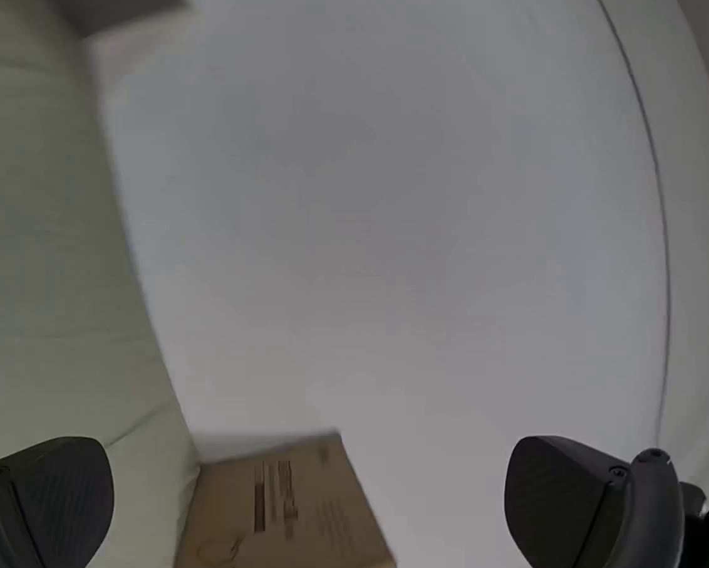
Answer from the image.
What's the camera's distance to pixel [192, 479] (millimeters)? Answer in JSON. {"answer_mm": 965}
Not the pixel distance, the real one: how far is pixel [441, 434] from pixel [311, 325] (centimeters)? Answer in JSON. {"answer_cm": 68.3}
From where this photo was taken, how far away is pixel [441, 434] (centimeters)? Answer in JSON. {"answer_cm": 129.6}
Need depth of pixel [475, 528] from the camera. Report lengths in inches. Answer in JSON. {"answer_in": 56.4}
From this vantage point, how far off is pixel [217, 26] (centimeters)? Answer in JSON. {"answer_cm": 90.8}
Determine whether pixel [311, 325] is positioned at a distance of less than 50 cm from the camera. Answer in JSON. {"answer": false}
